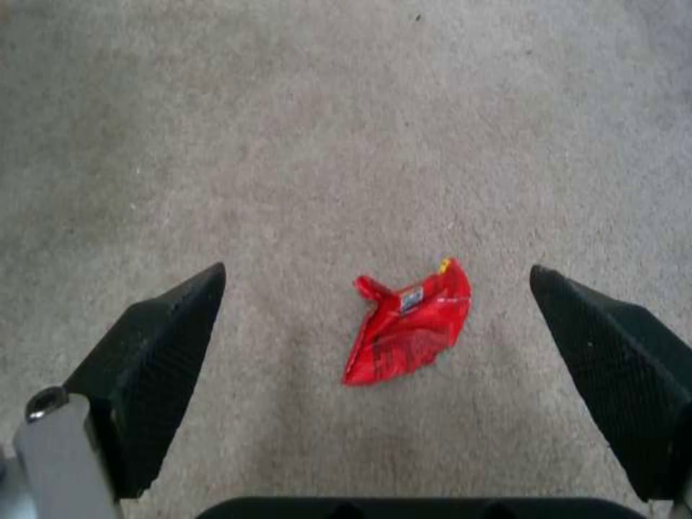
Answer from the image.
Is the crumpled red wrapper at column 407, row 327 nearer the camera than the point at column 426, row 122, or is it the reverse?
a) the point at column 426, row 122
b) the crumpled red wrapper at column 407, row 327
b
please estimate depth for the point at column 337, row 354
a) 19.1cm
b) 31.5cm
a
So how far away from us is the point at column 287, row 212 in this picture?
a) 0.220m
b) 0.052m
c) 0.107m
a
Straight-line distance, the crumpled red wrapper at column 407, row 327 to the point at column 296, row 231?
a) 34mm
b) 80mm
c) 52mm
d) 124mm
b
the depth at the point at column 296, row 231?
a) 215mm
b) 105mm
a
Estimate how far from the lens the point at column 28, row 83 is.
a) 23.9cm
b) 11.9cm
a
